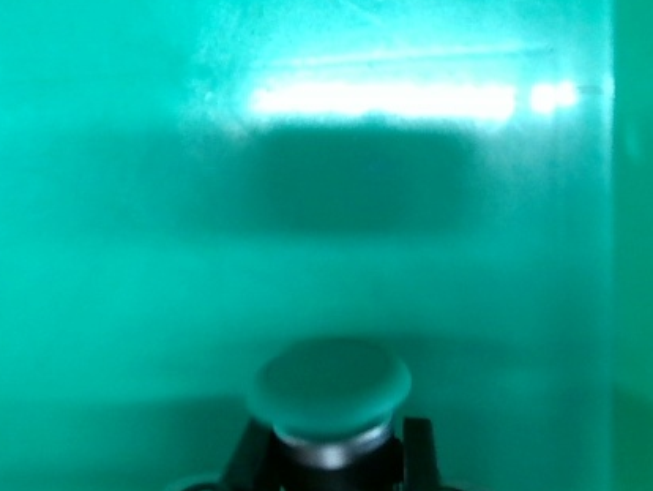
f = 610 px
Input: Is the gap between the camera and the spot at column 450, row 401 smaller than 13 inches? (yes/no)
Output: Yes
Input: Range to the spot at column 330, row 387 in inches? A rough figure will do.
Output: 6 inches
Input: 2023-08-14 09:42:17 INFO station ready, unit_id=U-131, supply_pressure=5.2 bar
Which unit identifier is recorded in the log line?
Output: U-131
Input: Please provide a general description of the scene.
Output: The view is dominated by a smooth, shiny green surface with a darker shaded area and a bright reflection of light. Dark equipment is visible at the bottom edge, and a differently shaded green strip runs along the right side.
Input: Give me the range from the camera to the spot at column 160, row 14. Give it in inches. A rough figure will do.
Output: 6 inches
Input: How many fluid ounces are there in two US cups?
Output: Two US cups contain 16 US fluid ounces.
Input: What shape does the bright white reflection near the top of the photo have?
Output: It is a long, narrow horizontal streak with a small gap near its right end.
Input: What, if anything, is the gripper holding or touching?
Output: A green piece with a silver collar sits between the black parts, but it is unclear whether it is being held or belongs to the gripper.
